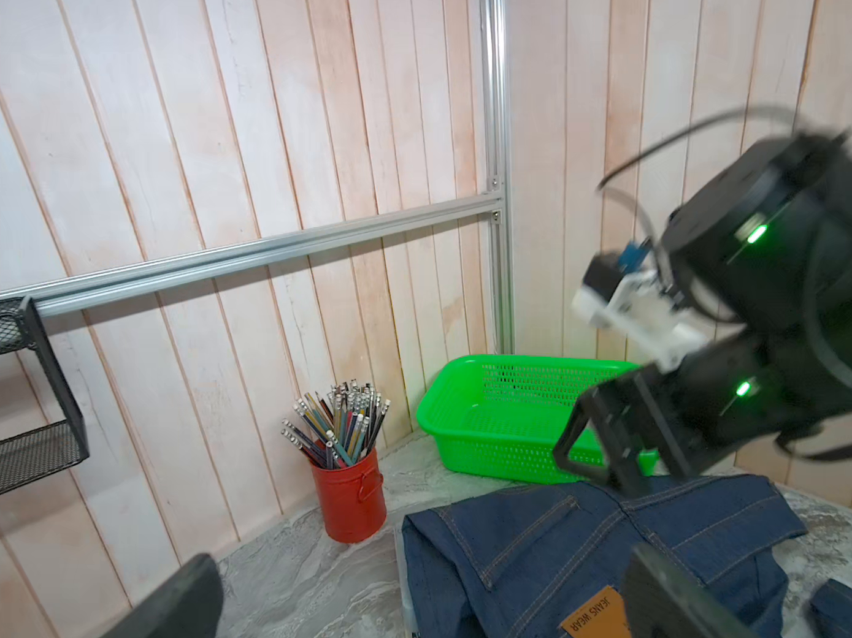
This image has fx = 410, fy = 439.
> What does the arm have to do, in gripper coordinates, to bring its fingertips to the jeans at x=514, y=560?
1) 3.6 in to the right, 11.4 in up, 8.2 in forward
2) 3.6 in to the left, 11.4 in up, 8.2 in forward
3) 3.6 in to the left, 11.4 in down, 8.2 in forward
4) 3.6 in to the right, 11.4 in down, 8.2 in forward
4) 3.6 in to the right, 11.4 in down, 8.2 in forward
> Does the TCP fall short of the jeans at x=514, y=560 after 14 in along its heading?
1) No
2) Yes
1) No
